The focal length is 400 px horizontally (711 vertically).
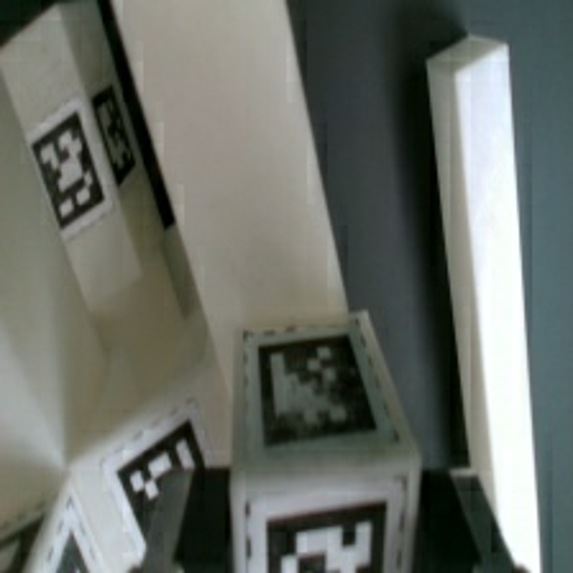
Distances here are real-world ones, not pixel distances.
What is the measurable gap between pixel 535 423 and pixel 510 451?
0.049 m

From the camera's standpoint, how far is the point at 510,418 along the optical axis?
0.623ft

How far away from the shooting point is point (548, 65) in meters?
0.186

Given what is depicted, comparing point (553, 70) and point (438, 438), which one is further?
point (438, 438)

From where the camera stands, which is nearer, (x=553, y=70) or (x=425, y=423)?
(x=553, y=70)

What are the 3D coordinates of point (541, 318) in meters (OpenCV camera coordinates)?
(0.134, 0.011, 0.217)

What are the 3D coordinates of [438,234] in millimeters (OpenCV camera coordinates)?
(74, -14, 202)

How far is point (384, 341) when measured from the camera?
21.3 cm

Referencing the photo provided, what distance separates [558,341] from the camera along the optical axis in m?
0.221

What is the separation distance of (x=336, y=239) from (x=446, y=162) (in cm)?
5.4

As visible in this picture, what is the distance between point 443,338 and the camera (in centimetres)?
21.5

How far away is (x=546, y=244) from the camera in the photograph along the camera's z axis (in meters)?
0.208

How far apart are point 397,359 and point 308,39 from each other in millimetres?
104

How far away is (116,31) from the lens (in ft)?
0.569

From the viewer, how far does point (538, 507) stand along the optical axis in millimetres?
242

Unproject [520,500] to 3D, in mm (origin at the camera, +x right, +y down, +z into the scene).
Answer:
(114, 61, 201)

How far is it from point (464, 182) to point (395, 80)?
0.041 metres

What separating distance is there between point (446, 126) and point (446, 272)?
49mm

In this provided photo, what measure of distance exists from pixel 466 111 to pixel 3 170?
15.2 centimetres

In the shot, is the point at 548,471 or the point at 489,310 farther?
the point at 548,471

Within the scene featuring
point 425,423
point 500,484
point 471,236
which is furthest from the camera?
point 425,423

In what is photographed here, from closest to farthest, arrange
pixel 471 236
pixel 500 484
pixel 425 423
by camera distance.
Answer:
pixel 471 236 < pixel 500 484 < pixel 425 423

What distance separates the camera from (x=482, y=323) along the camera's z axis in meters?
0.179
